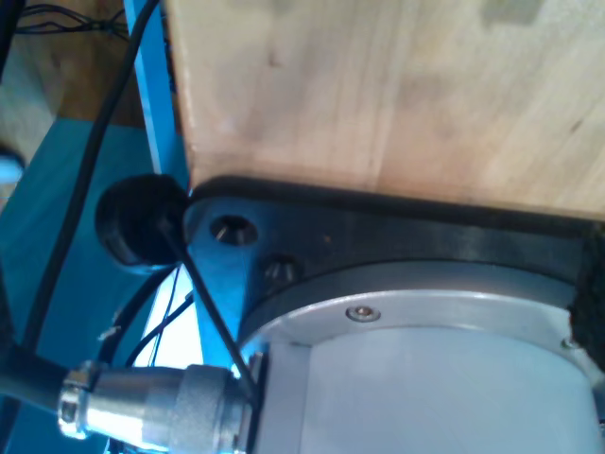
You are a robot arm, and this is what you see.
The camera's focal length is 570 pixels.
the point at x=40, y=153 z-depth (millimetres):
963
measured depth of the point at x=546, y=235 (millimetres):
118
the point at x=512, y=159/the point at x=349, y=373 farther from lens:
point at x=349, y=373
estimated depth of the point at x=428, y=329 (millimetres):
132
